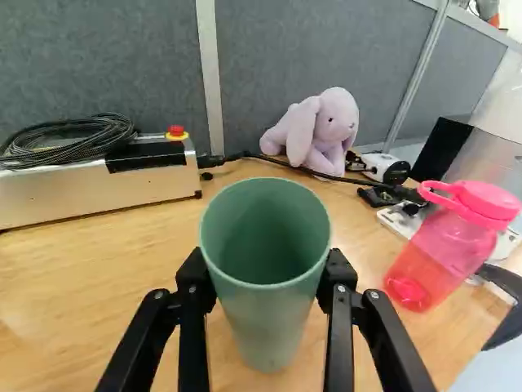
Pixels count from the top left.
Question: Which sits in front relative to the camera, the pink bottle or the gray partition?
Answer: The pink bottle.

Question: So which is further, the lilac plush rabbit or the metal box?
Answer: The lilac plush rabbit.

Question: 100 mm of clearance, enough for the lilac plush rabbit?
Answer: No.

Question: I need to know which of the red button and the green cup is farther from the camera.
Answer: The red button.

